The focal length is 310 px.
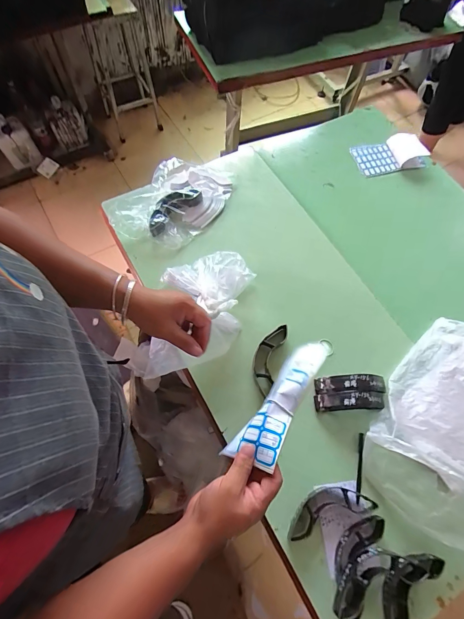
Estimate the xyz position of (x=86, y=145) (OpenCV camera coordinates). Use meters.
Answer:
(-0.825, -0.929, 1.776)

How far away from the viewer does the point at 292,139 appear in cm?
175.5

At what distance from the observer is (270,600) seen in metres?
1.187

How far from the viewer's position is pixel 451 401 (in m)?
0.662

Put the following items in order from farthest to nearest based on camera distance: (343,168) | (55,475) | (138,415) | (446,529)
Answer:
1. (343,168)
2. (138,415)
3. (446,529)
4. (55,475)

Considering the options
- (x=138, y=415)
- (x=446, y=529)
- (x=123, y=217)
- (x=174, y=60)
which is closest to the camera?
(x=446, y=529)

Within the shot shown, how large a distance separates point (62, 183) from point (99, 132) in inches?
15.23

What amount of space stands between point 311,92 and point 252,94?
43.6 centimetres

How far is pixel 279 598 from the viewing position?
1.186 metres

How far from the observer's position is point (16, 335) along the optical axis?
0.225 metres

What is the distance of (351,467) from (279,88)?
226.7 cm

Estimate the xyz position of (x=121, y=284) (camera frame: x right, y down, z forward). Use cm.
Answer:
(-14.1, -3.1, 39.8)

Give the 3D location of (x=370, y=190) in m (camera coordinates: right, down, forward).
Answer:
(0.451, -0.389, 1.020)

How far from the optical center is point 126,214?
82.4 centimetres

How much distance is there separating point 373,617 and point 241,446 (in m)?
0.490

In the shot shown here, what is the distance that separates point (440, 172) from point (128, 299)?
1.147m

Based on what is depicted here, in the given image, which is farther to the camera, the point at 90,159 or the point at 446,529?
the point at 90,159

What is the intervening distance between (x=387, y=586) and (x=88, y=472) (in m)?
0.644

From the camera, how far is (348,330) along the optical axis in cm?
79.4

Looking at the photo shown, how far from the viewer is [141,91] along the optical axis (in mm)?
1822

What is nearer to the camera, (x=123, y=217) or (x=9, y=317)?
(x=9, y=317)

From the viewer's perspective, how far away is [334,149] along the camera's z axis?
1.047 meters

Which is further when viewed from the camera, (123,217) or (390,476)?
(123,217)
